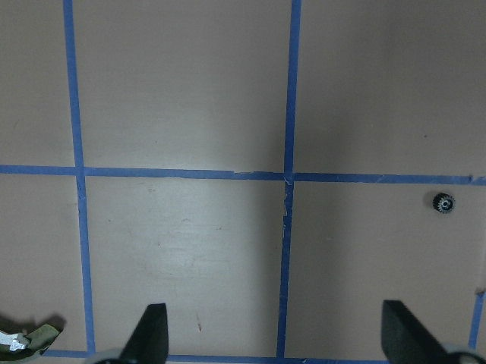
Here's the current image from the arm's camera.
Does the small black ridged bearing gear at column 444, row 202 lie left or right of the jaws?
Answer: The answer is right.
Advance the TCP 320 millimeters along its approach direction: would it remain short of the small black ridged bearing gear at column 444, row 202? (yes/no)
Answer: no
